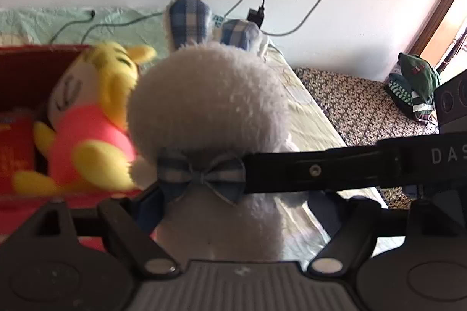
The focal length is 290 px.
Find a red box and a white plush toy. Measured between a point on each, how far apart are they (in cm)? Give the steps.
Red box: pixel (10, 78), depth ~ 25.1 cm
White plush toy: pixel (209, 105), depth ~ 11.4 cm
Difference in the image plane ~ 27.0 cm
Depth difference = 25.1 - 11.4 = 13.7 cm
Distance = sqrt(difference in the image plane**2 + depth difference**2) = sqrt(27.0**2 + 13.7**2) = 30.3 cm
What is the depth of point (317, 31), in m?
0.97
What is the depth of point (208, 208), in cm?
11.2
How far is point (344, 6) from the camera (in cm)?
93.0
